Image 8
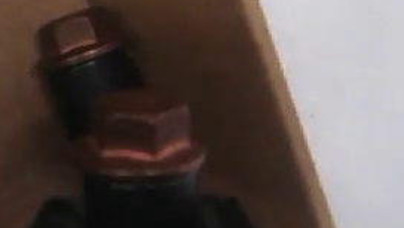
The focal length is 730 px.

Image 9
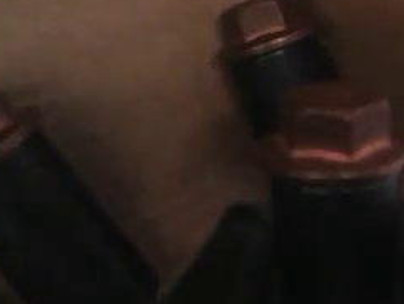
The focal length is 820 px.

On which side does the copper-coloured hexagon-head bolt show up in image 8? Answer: left
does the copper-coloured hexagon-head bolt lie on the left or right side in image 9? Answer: right
